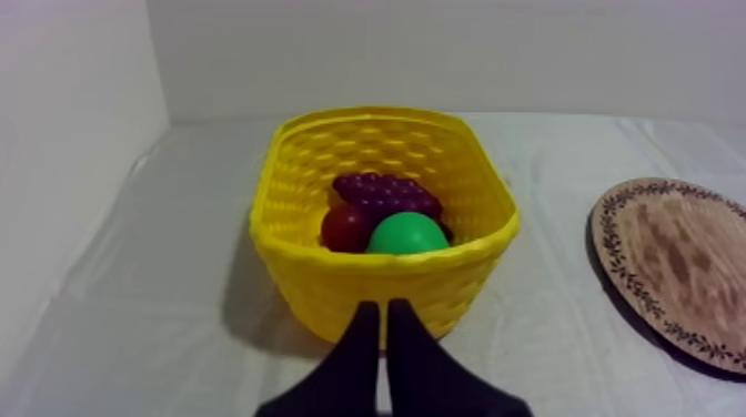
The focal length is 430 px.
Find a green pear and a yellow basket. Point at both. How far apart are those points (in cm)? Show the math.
Green pear: pixel (406, 235), depth ≈ 34.4 cm
Yellow basket: pixel (302, 178), depth ≈ 43.3 cm
Gap across the image ≈ 11.2 cm
Depth gap = 43.3 − 34.4 = 8.9 cm
Straight-line distance = √(gap across the image² + depth gap²) = √(11.2² + 8.9²) = 14.3 cm
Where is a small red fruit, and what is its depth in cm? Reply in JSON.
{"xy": [344, 230], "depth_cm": 38.6}
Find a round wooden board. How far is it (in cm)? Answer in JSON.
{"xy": [672, 268], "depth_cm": 36.0}
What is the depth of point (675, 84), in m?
0.634
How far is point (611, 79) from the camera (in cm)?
64.3
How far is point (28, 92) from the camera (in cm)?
33.0
